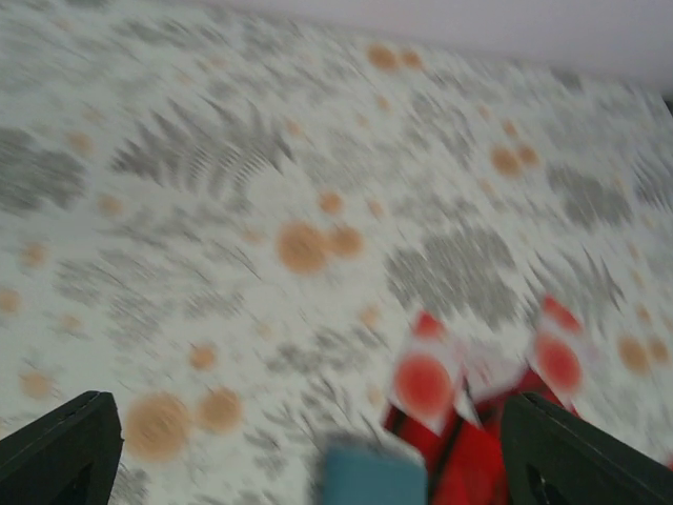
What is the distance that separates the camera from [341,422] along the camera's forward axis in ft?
1.099

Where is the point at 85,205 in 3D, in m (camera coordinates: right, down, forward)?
(-0.184, -0.034, 0.320)

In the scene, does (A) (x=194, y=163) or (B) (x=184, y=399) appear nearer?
(B) (x=184, y=399)

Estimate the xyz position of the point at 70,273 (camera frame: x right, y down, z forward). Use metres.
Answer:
(-0.182, 0.014, 0.298)

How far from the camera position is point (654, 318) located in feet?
1.705

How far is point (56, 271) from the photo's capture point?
0.968 feet

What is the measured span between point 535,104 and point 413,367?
0.403 meters

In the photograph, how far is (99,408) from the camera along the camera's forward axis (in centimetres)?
8.3

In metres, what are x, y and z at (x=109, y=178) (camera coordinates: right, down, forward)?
(-0.173, -0.057, 0.335)

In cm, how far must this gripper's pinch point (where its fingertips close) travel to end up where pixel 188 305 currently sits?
24.9

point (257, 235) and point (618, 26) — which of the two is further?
point (618, 26)

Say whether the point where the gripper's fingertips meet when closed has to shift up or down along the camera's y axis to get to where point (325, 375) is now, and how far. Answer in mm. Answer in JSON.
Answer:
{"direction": "down", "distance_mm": 58}

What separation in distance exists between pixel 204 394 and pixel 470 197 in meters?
0.326

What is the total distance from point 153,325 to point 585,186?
20.23 inches

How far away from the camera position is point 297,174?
0.405 m

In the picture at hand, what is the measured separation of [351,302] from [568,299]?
245mm

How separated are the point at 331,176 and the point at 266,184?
0.065 m

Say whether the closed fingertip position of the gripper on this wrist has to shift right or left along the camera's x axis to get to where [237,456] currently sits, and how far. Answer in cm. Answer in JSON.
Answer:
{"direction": "left", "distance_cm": 6.1}

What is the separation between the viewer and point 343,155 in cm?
43.5

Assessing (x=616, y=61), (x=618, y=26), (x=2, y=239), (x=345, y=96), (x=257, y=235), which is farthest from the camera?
(x=616, y=61)

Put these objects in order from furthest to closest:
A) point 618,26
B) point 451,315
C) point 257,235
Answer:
point 618,26 > point 451,315 > point 257,235

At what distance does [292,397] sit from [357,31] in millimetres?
404

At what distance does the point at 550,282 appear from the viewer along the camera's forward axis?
478mm

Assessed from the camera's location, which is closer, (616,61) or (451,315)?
(451,315)

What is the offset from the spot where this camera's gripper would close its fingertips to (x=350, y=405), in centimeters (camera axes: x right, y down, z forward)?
(1.5, 8.1, 24.8)

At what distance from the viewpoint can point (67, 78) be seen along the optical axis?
1.156 feet

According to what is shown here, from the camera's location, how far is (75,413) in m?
0.076
